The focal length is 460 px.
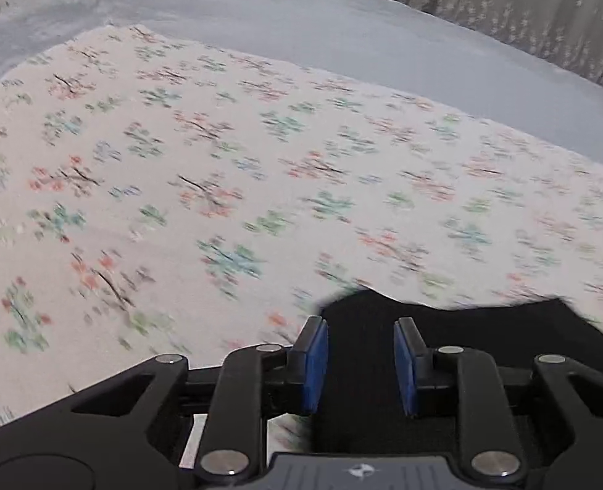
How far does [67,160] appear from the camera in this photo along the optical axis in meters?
0.325

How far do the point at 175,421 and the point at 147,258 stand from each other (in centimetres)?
21.3

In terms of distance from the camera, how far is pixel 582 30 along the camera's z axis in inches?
72.74

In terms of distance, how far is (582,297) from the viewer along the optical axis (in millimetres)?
344

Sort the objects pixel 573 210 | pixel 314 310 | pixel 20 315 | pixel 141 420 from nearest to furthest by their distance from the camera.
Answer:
pixel 141 420
pixel 20 315
pixel 314 310
pixel 573 210

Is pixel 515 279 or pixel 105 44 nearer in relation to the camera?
pixel 515 279

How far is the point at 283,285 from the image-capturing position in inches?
11.60

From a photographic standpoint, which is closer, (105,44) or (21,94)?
(21,94)

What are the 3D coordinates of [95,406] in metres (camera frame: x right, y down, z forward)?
(-0.042, 0.032, 0.080)

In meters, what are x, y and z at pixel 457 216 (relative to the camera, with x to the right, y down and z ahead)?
(0.140, -0.025, 0.393)

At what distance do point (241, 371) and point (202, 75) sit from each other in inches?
17.47

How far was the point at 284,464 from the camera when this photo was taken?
0.202 feet

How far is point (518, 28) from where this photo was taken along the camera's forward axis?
1936mm

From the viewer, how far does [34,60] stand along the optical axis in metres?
0.410

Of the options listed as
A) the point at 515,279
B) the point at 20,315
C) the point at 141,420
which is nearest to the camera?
the point at 141,420

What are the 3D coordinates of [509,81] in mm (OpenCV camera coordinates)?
(419, -334, 821)

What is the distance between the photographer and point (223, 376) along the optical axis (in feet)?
0.300

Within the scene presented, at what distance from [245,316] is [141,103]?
9.87 inches

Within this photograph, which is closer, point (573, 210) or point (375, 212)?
point (375, 212)

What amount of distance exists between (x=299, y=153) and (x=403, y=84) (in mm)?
281

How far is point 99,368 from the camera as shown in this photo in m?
0.220

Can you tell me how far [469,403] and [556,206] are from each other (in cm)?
46.1

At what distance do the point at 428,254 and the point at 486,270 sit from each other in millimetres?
52
